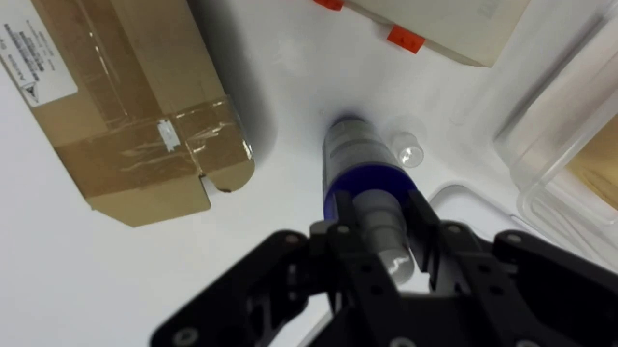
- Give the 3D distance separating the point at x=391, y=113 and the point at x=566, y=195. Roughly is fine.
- Roughly 18cm in a straight line.
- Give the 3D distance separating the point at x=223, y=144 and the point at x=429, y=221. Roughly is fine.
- Roughly 18cm in a straight line.
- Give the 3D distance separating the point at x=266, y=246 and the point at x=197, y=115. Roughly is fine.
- Roughly 17cm in a straight line.
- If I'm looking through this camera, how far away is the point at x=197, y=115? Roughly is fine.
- The depth is 26cm.
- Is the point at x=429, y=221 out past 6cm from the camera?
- Yes.
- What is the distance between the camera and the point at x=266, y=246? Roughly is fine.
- Somewhere near 12cm.
